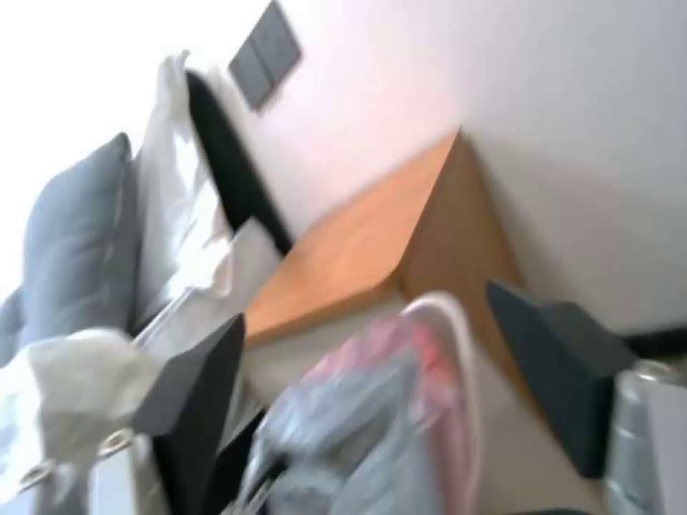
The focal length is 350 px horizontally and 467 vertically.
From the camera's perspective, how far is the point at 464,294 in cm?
46.8

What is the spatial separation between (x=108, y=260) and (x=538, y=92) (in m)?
0.791

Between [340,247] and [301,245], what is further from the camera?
[301,245]

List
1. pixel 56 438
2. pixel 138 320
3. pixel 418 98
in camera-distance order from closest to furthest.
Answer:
pixel 56 438, pixel 418 98, pixel 138 320

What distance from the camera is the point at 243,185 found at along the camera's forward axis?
0.843m

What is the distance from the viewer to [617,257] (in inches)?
22.43

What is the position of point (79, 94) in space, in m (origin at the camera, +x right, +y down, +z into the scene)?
(-0.817, -0.385, 1.056)

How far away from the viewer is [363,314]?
41.1cm

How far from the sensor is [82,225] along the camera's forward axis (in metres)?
0.661

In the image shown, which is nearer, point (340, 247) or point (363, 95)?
point (340, 247)

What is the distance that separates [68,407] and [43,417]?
3.0cm

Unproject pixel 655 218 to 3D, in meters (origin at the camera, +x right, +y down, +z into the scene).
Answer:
(0.470, -0.049, 0.522)

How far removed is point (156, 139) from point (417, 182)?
577mm

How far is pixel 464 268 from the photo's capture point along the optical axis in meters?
0.482

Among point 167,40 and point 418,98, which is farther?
point 167,40

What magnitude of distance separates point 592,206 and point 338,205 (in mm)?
476

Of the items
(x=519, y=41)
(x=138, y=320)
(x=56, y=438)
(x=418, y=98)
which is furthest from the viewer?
(x=138, y=320)

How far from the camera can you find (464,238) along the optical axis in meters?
0.505

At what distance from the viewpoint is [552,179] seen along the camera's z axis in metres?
0.564

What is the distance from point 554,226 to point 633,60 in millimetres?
208

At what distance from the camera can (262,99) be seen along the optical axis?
76.0cm

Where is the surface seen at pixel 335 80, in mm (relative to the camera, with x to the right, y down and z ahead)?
(-19, -261, 667)

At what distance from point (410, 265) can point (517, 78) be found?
0.319 meters
